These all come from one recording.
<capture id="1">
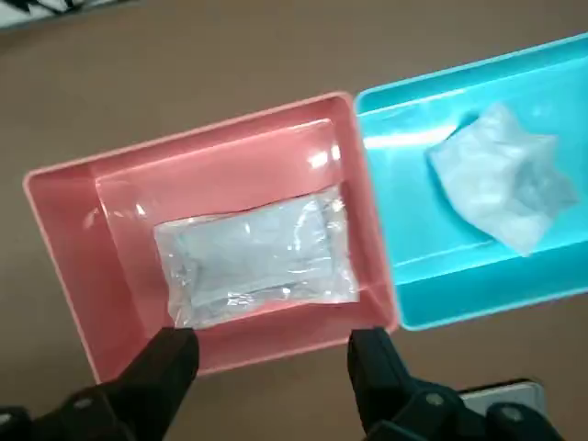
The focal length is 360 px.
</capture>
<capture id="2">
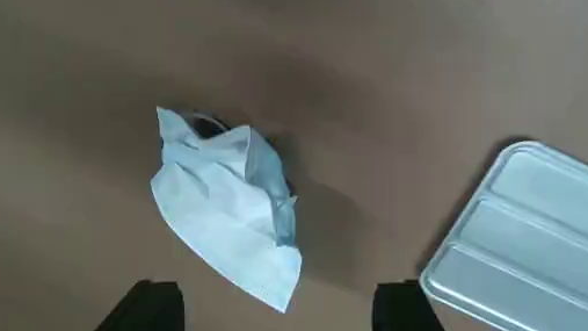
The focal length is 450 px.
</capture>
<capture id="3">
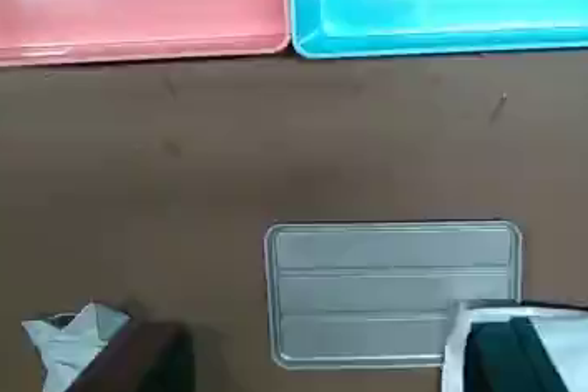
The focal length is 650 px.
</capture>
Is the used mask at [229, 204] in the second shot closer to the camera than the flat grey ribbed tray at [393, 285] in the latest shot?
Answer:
yes
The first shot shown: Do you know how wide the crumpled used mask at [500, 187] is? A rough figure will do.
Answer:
15 centimetres
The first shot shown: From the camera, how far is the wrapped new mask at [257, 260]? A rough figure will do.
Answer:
42 centimetres
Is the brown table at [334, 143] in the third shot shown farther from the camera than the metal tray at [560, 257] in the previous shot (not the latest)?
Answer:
yes
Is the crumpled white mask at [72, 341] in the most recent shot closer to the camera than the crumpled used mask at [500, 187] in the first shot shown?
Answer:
no
